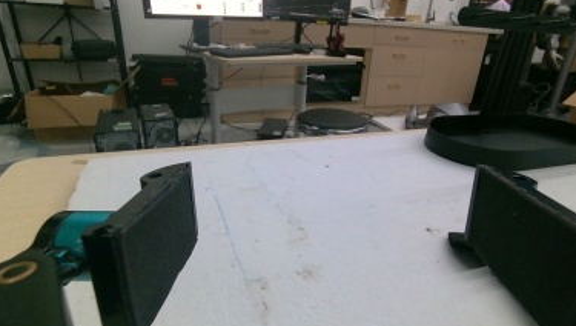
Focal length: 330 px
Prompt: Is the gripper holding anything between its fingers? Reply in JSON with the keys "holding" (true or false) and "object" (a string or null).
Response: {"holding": false, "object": null}

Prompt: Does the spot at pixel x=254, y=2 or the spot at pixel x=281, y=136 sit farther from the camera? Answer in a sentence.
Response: In this photo, of the spot at pixel x=254, y=2 and the spot at pixel x=281, y=136, the more distant one is the spot at pixel x=281, y=136.

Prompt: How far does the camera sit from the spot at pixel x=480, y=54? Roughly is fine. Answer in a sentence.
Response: Along the camera's viewing axis, the spot at pixel x=480, y=54 is 3.2 m out.

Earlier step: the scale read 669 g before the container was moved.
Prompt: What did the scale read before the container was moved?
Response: The scale read 669 g.

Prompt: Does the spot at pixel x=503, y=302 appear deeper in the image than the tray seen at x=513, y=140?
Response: no

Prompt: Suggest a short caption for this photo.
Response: Robot gripper's view across a cluttered lab

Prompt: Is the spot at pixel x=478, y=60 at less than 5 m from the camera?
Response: yes

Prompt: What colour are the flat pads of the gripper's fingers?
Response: The flat pads of the gripper's fingers are black.

